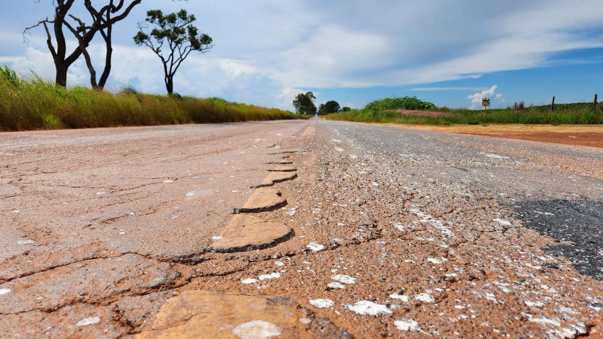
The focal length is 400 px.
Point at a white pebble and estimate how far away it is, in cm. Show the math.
Position in the image: (369, 308)
Endpoints: (345, 306), (391, 311)
Size in the image = √((391 − 345)² + (311 − 306)²) = 46 px
Physical size ≈ 4.8 cm
Distance = focal length × physical size ÷ size in the image = 400 × 4.8 ÷ 46 = 41.7 cm
